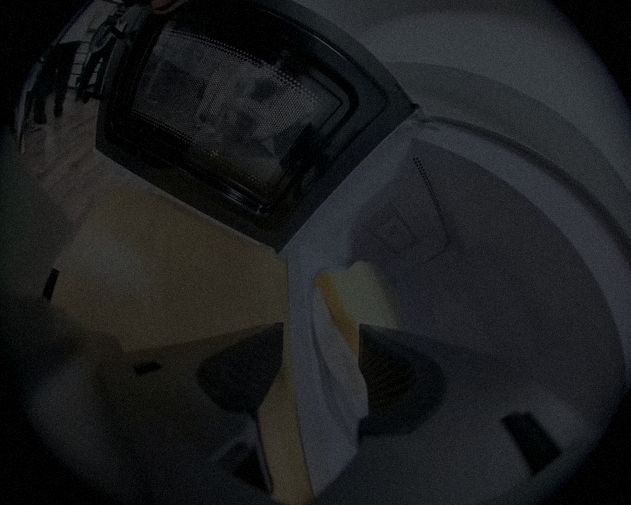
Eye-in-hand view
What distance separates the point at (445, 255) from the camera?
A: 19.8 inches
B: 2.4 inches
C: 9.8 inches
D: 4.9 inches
C: 9.8 inches
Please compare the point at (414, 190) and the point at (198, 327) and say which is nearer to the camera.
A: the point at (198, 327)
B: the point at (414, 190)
A: the point at (198, 327)
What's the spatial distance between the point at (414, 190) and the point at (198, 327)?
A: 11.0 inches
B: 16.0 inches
A: 11.0 inches
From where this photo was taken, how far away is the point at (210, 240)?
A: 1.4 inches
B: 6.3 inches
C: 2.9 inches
B: 6.3 inches
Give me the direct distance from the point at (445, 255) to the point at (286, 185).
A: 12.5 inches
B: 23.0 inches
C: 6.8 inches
A: 12.5 inches
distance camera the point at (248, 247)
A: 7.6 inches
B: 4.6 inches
A: 7.6 inches
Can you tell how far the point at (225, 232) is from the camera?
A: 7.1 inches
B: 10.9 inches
A: 7.1 inches
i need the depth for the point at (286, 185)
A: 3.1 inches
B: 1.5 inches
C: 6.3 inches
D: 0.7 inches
C: 6.3 inches
